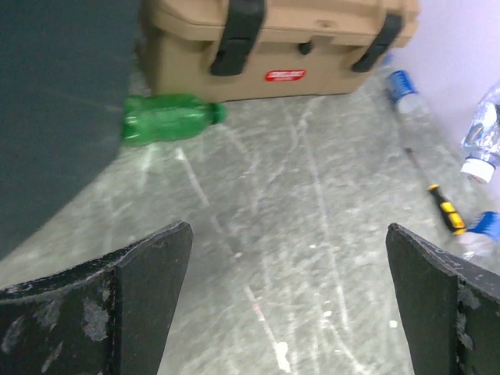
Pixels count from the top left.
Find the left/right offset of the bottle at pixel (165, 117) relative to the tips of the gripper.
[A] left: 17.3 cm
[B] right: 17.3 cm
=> [A] left: 17.3 cm
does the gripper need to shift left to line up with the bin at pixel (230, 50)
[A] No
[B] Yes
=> [B] Yes
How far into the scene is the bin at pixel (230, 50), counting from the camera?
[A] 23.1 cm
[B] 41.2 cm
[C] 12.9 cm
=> [B] 41.2 cm
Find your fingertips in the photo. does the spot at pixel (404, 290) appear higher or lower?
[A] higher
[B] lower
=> [B] lower
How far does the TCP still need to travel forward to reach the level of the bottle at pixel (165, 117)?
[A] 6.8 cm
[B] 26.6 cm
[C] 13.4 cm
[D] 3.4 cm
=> [B] 26.6 cm
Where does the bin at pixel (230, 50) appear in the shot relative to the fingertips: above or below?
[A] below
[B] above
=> [B] above
